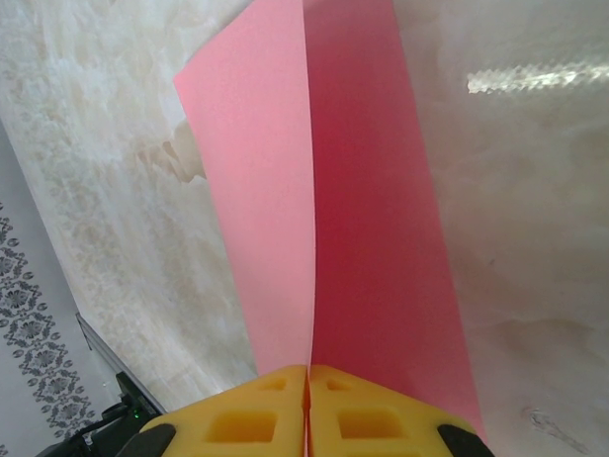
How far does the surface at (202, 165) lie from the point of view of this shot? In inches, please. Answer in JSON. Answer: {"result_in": 6.6}
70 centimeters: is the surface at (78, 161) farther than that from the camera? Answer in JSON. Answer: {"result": false}
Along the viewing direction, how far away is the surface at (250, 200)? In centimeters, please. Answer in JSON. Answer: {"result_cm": 15.1}
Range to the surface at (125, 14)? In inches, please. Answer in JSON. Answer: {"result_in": 6.8}
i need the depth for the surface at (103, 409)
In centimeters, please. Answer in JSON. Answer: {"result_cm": 74.6}
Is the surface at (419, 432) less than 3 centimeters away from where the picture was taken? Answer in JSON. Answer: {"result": false}
